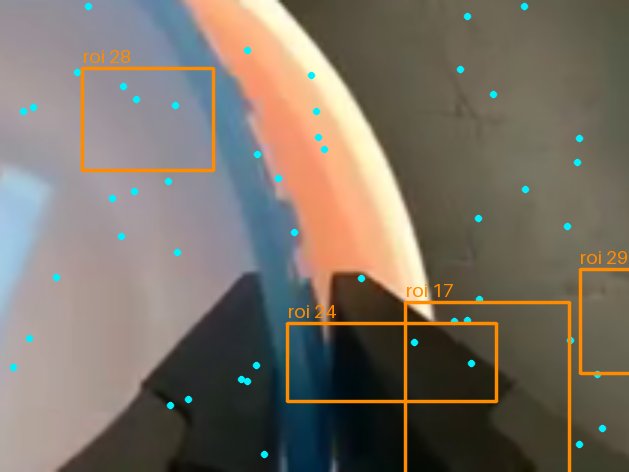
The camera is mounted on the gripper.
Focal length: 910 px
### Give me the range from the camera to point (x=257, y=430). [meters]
0.068m

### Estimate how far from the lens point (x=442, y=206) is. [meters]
0.241m

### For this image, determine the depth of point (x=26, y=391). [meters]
0.176m

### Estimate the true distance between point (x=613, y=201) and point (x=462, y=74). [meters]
0.049m

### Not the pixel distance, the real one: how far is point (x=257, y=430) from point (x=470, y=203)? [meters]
0.180m

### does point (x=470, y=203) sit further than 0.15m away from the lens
yes

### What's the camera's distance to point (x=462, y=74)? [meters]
0.243m

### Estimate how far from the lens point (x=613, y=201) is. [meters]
0.239m

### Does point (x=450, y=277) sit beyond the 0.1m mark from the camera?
yes

